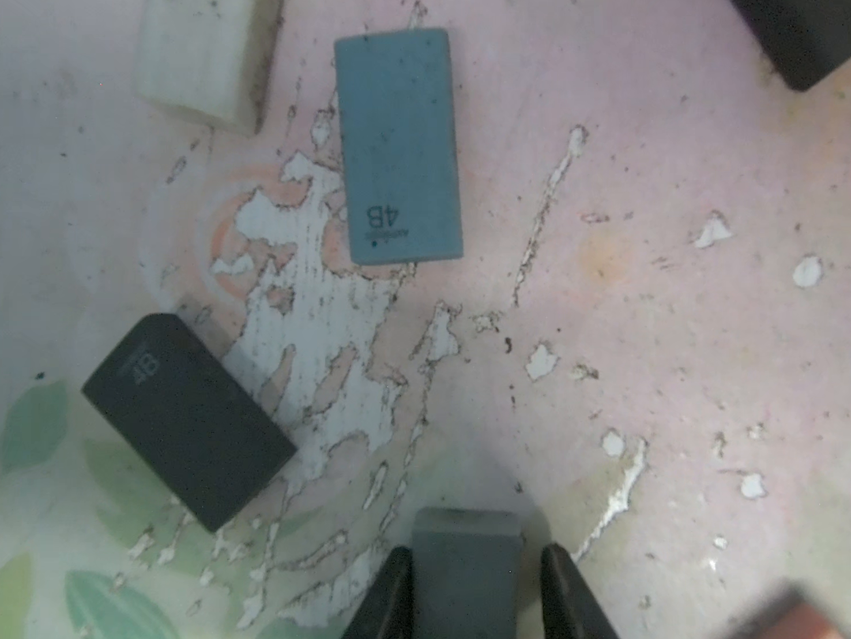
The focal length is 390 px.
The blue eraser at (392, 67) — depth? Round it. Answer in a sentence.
The range from the camera to the blue eraser at (392, 67) is 8 centimeters.

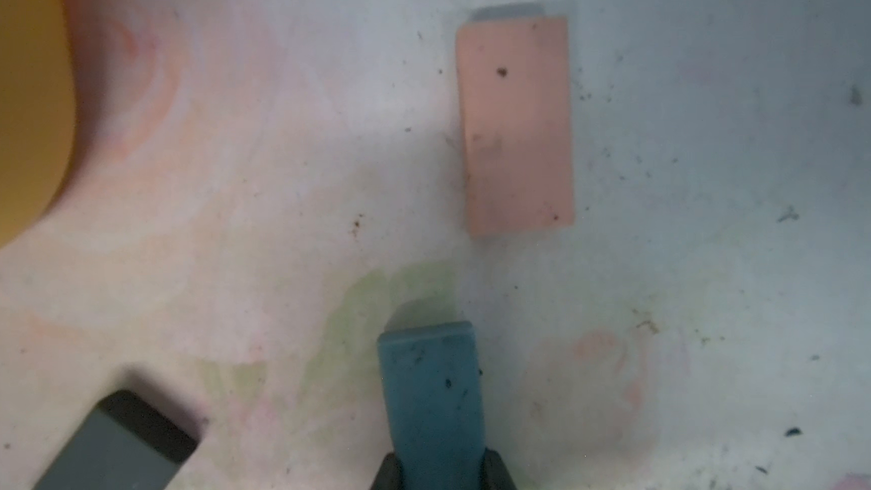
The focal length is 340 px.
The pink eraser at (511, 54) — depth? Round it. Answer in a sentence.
The range from the camera to the pink eraser at (511, 54) is 8 centimeters.

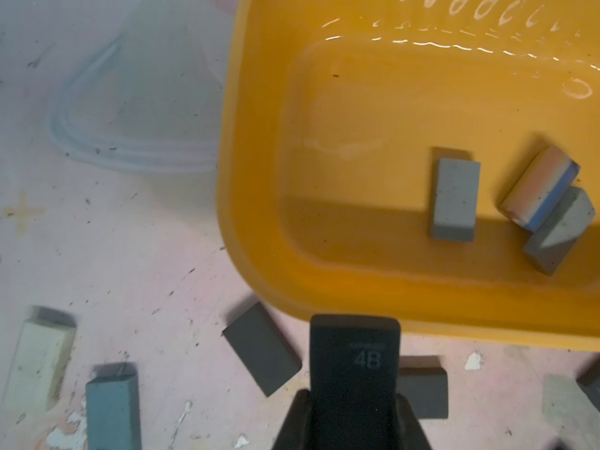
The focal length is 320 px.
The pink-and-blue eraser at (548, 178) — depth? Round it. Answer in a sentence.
The range from the camera to the pink-and-blue eraser at (548, 178) is 18 centimeters.

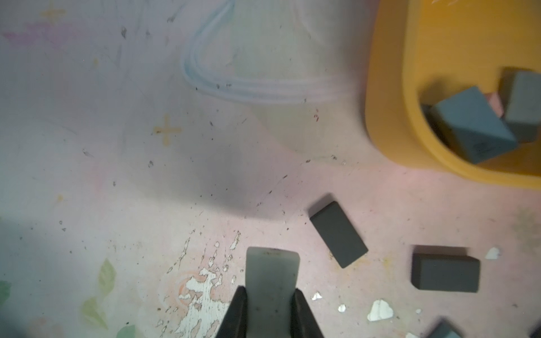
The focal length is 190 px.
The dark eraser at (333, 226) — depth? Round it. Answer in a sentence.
The range from the camera to the dark eraser at (333, 226) is 15 centimeters.

